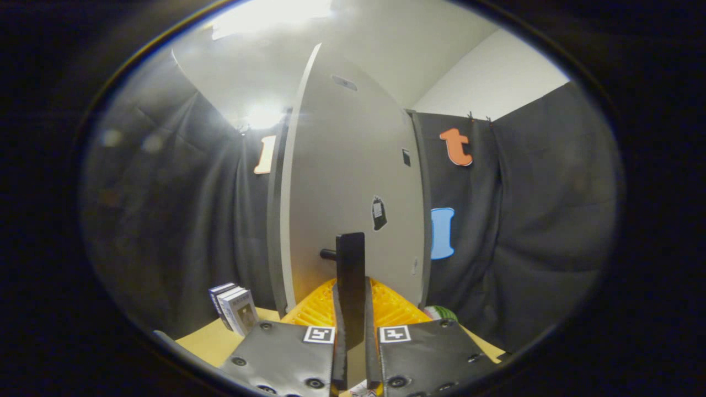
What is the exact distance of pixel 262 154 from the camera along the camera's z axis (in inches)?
15.69

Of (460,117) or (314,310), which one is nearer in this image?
(314,310)

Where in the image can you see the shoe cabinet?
[353, 182]

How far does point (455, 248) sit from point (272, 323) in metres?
0.363

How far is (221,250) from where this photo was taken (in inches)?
11.98

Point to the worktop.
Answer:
[212, 339]

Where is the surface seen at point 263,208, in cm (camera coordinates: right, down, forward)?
(-21.7, 0.8, 37.6)

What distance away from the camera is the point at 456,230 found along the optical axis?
0.330m

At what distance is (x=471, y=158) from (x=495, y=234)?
0.685 ft

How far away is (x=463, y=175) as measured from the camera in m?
0.340

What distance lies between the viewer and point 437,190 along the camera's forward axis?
0.342m

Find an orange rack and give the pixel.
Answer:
[392,306]

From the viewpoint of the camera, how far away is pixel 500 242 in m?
0.314

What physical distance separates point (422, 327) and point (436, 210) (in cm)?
30.6

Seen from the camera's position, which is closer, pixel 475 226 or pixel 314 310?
pixel 314 310

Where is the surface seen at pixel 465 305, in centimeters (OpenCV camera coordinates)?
(27.2, 29.0, 32.8)

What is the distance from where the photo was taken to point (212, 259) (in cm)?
27.4

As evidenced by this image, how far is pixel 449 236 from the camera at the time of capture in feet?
1.077

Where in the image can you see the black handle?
(351, 275)

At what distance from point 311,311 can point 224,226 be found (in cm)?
36.7
